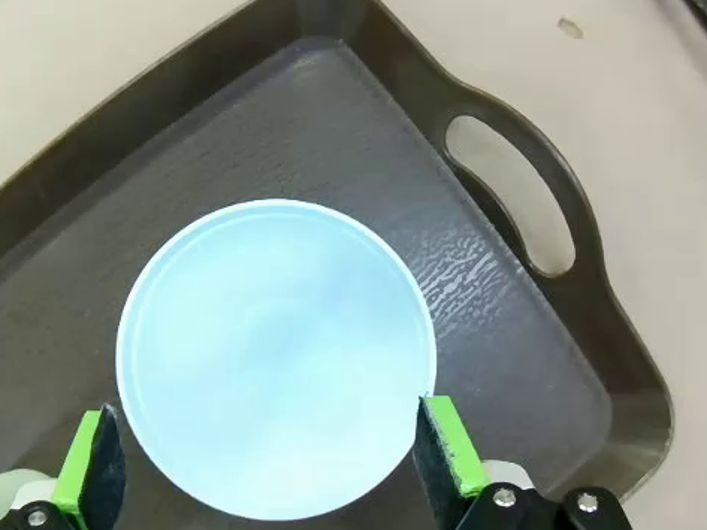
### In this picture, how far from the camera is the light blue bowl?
7.3 inches

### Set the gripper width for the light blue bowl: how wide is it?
4.4 inches

